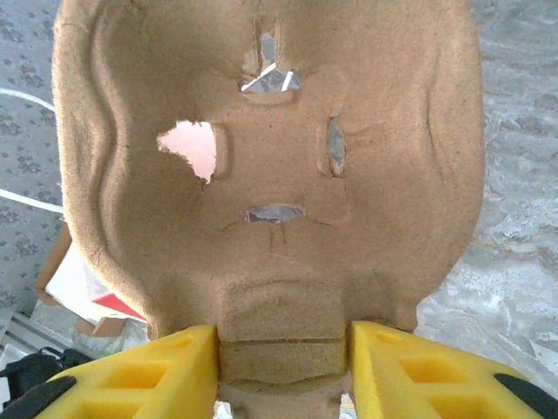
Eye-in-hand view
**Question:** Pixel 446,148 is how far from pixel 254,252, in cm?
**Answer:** Around 5.9 cm.

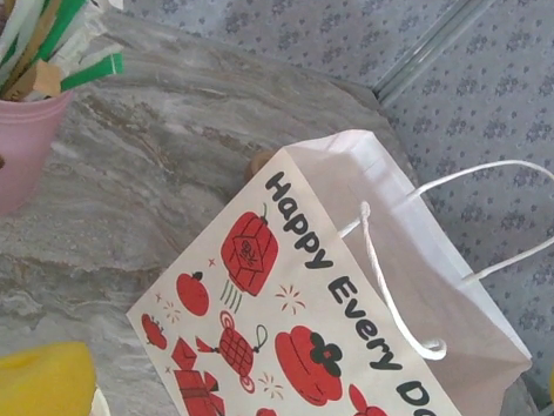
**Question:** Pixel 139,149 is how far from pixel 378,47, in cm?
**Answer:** Around 61.5 cm.

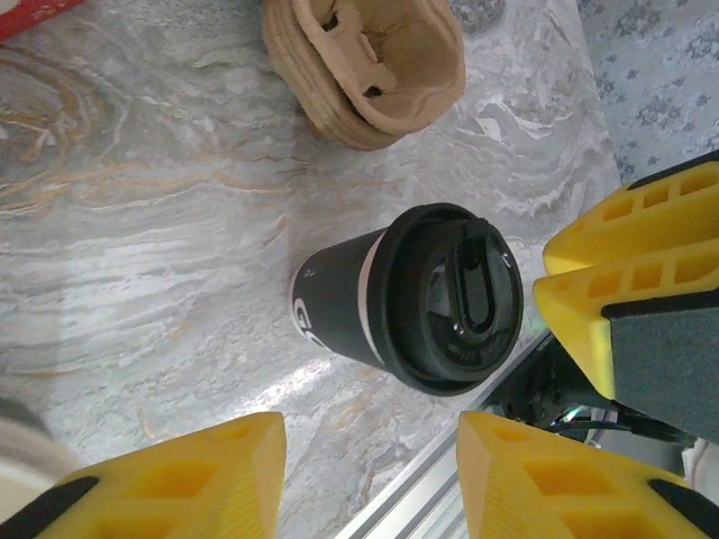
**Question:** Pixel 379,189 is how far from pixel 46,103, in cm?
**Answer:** Around 19.9 cm.

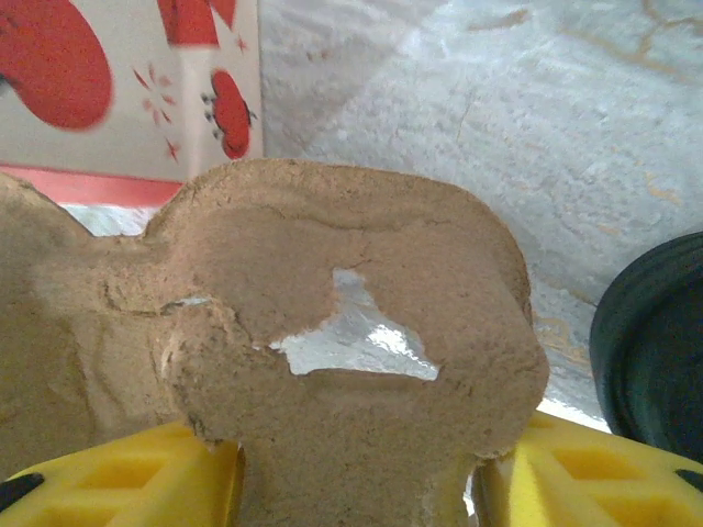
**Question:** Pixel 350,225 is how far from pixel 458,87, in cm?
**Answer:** Around 12.8 cm.

